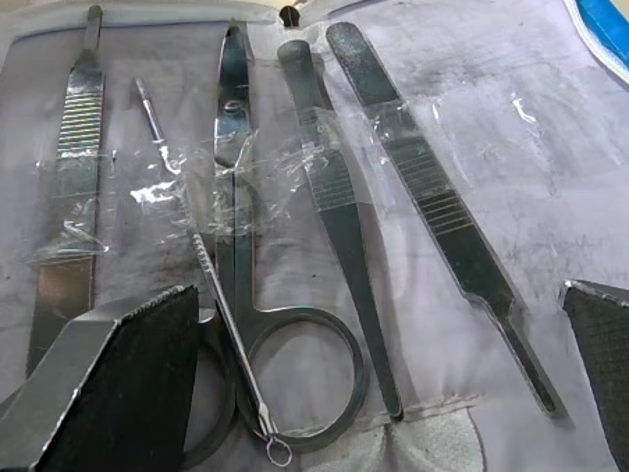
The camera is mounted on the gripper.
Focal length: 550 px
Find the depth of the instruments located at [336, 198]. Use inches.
5.0 inches.
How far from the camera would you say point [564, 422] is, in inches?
3.5 inches.
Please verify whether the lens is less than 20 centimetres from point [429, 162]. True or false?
True.
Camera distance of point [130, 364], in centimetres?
7.0 centimetres.
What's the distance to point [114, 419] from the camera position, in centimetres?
6.5 centimetres.
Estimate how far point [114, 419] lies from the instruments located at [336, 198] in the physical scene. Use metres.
0.074 metres.
